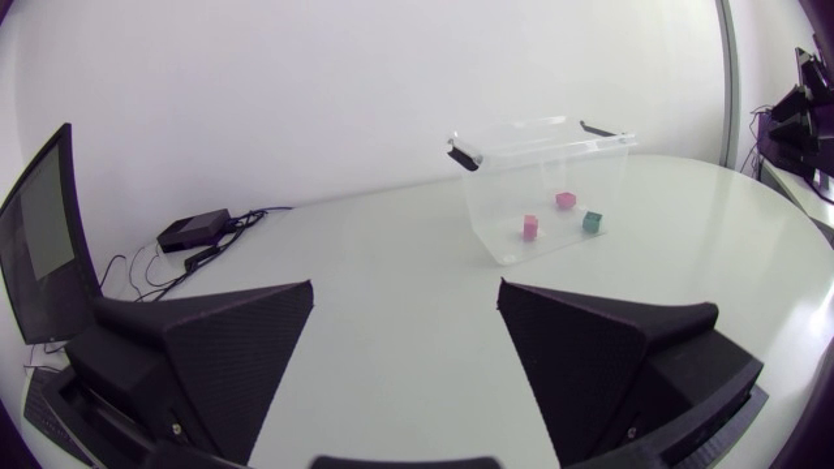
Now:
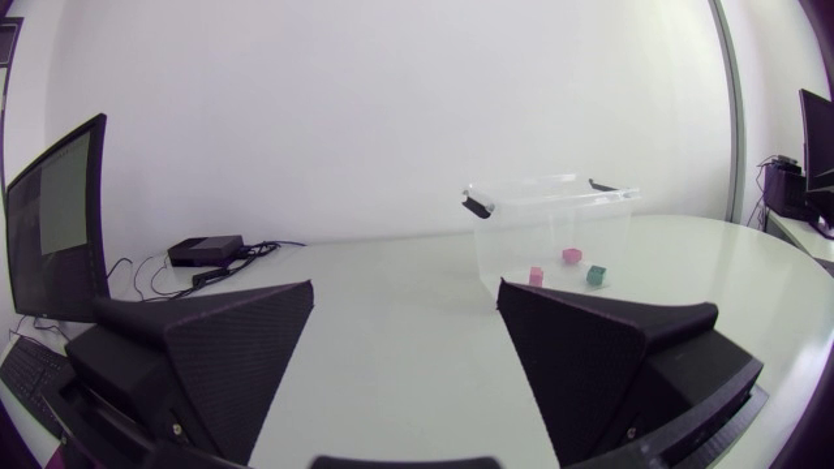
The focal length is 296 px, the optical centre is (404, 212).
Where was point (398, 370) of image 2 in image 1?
[396, 337]
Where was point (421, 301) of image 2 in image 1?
[414, 258]
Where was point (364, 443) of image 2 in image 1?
[370, 420]
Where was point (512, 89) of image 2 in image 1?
[493, 28]
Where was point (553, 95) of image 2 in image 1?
[536, 33]
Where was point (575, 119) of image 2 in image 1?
[561, 57]
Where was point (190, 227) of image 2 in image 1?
[176, 208]
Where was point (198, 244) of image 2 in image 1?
[186, 225]
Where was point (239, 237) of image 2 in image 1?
[225, 211]
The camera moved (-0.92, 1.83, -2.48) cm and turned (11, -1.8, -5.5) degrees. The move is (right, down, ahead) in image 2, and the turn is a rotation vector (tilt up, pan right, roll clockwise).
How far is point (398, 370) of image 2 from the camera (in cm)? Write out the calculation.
Match in image 1: (396, 337)
Lens distortion: too large to triangulate
Depth ~ 32.8 cm
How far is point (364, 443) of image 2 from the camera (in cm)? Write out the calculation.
Match in image 1: (370, 420)
Lens distortion: too large to triangulate
Depth ~ 22.2 cm
